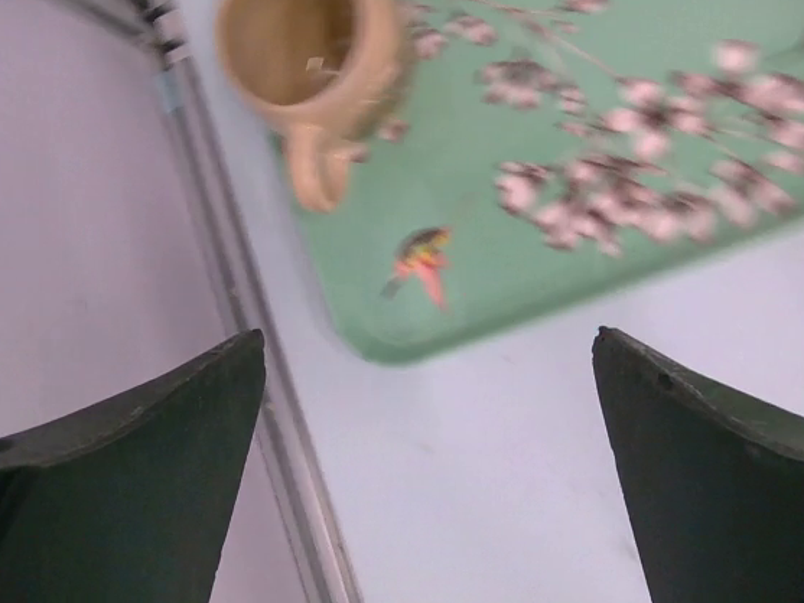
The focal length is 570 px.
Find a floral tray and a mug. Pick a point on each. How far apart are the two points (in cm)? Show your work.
Floral tray: at (641, 95), depth ≈ 32.2 cm
Mug: at (313, 46), depth ≈ 34.3 cm
Gap in the image plane ≈ 19.6 cm
Depth gap = 34.3 - 32.2 = 2.1 cm
Straight-line distance = sqrt(gap in the image plane^2 + depth gap^2) = sqrt(19.6^2 + 2.1^2) = 19.7 cm
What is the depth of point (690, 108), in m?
0.316
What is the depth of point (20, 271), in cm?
28.8
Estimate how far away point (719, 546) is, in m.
0.084
